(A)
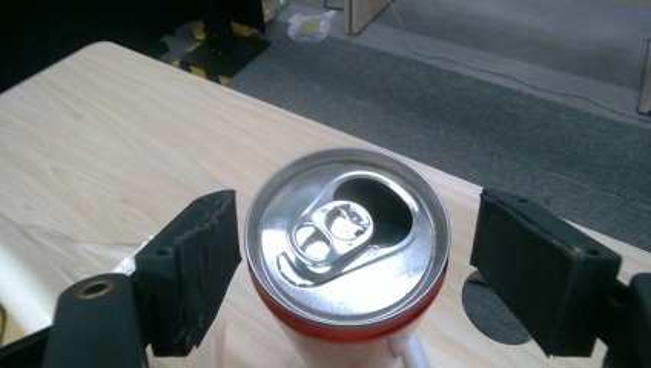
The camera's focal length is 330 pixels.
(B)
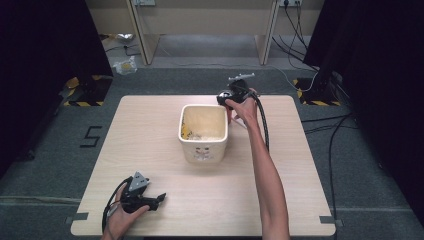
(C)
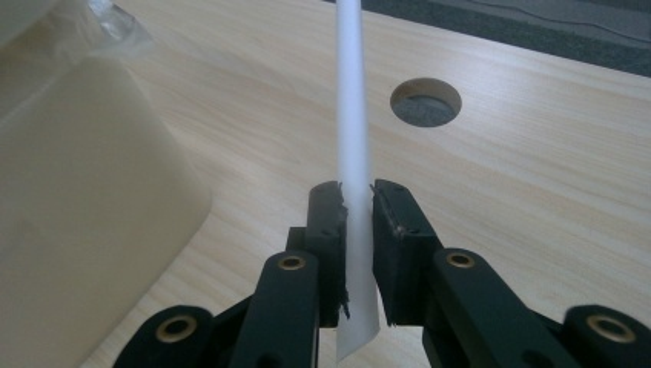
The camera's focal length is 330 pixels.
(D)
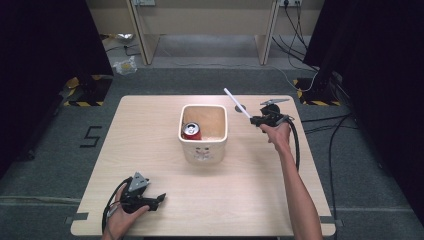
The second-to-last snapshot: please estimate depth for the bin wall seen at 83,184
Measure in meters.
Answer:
0.131
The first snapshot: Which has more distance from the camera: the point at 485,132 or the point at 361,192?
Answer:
point at 485,132
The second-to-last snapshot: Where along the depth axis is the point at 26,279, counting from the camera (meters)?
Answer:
0.128
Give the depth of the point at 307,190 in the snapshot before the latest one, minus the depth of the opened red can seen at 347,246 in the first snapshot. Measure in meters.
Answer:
0.127
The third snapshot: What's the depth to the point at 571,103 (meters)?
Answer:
0.225
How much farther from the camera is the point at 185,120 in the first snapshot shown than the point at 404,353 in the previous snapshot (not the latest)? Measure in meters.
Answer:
0.179
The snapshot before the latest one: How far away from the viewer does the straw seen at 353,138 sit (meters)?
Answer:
0.104
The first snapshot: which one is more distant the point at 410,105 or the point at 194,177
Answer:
point at 410,105
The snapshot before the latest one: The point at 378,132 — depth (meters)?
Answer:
0.231
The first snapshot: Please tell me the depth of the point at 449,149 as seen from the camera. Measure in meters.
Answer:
1.127
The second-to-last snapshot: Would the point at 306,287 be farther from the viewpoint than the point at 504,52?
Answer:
No.
